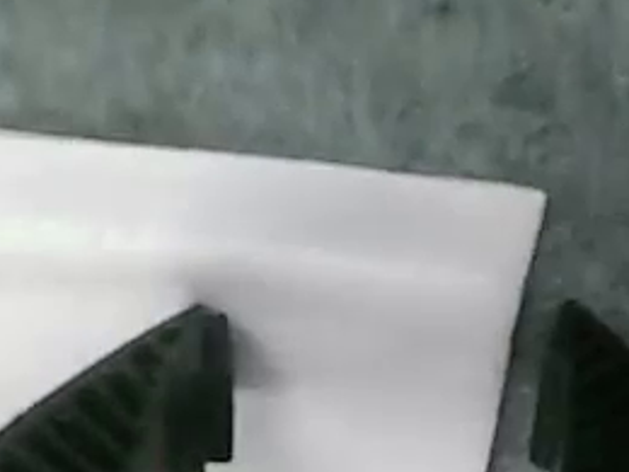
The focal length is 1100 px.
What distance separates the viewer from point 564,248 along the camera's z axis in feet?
0.389

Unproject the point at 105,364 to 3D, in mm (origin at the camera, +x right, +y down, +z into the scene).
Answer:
(-21, 13, 111)

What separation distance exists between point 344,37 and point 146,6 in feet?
0.066

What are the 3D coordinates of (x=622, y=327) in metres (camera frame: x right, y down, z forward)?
(0.034, 0.010, 0.122)

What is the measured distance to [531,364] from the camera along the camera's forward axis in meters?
0.124

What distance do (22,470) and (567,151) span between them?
0.062 metres

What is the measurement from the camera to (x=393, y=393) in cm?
12.5

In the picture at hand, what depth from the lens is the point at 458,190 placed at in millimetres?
116

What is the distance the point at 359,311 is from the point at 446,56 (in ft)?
0.096

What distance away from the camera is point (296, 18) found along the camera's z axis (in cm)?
10.9

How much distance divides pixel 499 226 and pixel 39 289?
1.97 inches

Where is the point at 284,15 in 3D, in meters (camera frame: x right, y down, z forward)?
(-0.003, -0.022, 0.109)

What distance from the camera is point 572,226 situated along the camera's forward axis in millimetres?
118

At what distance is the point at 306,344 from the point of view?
122mm

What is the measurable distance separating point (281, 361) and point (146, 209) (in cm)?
2.3

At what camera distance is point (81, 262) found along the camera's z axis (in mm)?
118

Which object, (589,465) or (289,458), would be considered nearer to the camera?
(589,465)

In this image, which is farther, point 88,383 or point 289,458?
point 289,458

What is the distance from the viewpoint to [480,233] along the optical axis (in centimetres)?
11.7
